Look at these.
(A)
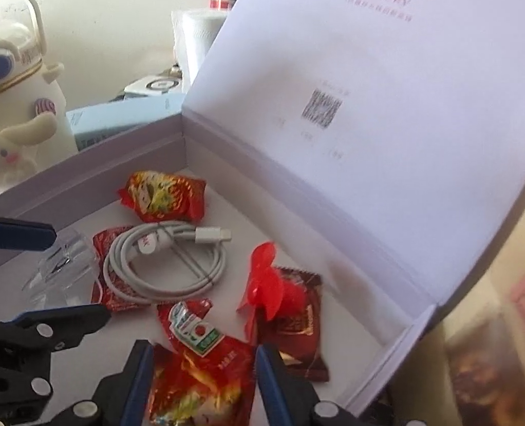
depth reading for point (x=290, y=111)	187 millimetres.
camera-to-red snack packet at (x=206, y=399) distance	121 millimetres.
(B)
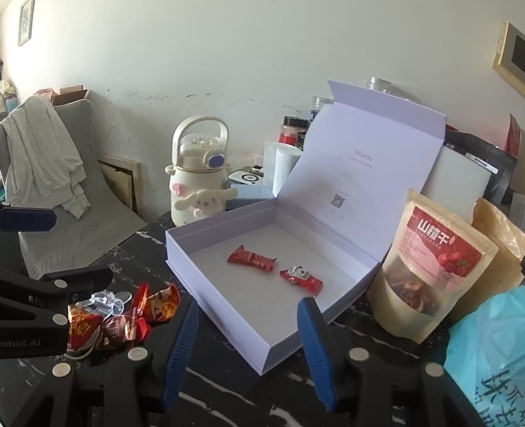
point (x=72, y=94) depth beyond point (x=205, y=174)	443 millimetres.
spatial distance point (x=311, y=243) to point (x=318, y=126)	223 millimetres.
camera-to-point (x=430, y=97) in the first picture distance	140 millimetres.
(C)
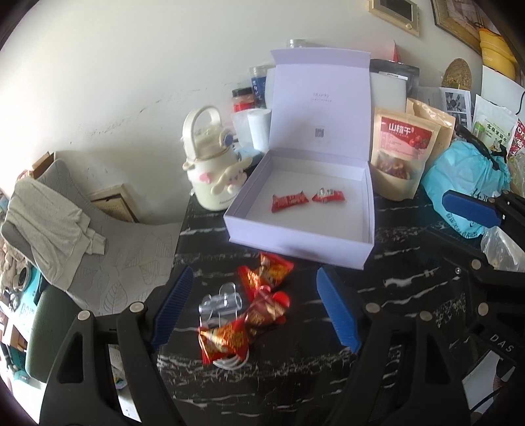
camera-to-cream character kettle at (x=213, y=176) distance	332 millimetres.
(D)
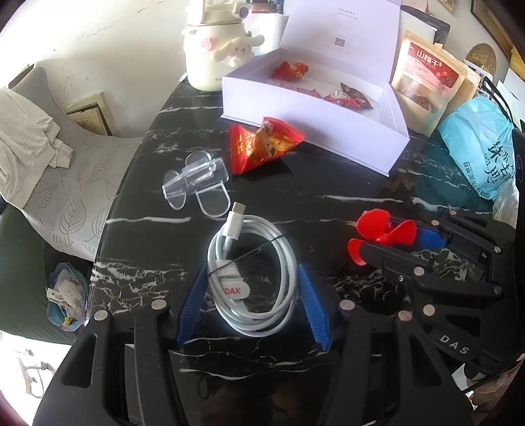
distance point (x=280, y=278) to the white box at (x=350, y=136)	164 millimetres.
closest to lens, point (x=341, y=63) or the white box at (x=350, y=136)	The white box at (x=350, y=136).
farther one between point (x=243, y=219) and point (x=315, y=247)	Point (x=315, y=247).
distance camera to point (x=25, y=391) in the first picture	66 millimetres.
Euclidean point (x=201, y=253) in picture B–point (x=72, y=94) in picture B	1015 millimetres.
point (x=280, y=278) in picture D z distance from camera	147 millimetres.
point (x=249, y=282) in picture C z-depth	265 millimetres.
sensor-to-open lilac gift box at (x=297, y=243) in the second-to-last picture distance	283 millimetres.
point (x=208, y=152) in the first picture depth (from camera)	238 millimetres.
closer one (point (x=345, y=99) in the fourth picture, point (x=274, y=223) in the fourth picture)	Point (x=274, y=223) in the fourth picture.
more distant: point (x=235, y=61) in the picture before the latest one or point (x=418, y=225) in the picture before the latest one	Point (x=235, y=61) in the picture before the latest one.
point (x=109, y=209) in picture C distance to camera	803 millimetres.
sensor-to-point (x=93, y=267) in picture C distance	578 millimetres.
